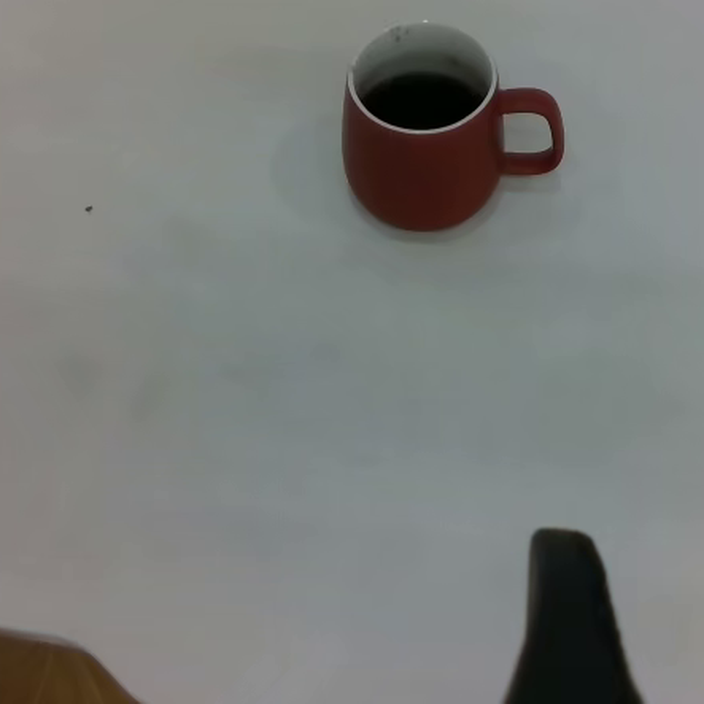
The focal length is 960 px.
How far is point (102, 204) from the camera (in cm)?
58.4
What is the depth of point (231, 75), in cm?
63.5
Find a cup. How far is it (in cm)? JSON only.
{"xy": [420, 178], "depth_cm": 52.9}
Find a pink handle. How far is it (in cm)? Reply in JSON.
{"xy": [515, 100], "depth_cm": 53.9}
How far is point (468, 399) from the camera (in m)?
0.521
